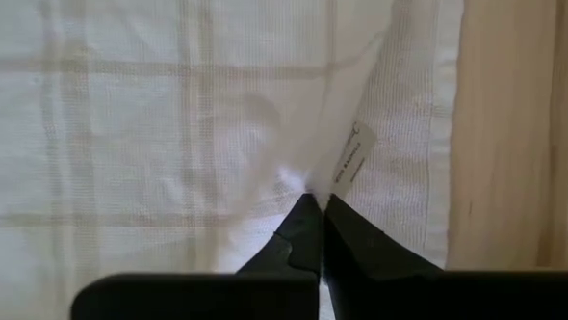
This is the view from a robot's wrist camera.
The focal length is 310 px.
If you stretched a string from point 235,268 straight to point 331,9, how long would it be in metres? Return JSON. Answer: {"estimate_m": 0.144}
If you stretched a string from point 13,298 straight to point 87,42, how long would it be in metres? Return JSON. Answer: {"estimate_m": 0.142}
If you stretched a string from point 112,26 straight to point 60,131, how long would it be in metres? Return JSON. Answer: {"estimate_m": 0.061}
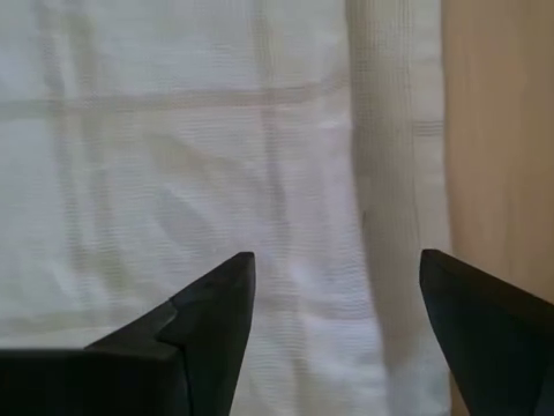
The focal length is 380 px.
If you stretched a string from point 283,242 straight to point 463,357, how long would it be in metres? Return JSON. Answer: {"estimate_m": 0.080}
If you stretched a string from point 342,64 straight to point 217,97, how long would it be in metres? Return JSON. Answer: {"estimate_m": 0.050}
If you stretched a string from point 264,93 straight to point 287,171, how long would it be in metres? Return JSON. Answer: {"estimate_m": 0.032}
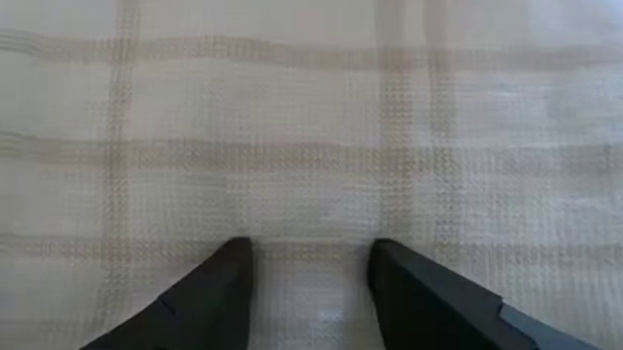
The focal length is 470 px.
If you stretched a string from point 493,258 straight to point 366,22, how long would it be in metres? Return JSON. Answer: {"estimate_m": 0.062}
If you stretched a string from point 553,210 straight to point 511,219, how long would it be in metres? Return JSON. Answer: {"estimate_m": 0.010}
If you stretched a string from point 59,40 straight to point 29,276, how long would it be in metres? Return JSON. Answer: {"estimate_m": 0.056}
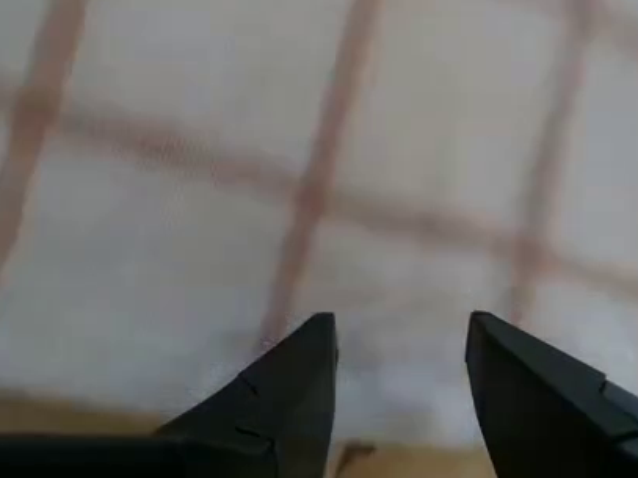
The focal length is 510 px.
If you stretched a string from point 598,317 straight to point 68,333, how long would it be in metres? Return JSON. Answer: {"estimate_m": 0.135}
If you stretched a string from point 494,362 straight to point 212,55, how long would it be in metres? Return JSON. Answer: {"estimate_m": 0.084}
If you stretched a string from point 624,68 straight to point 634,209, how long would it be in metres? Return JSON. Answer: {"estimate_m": 0.039}
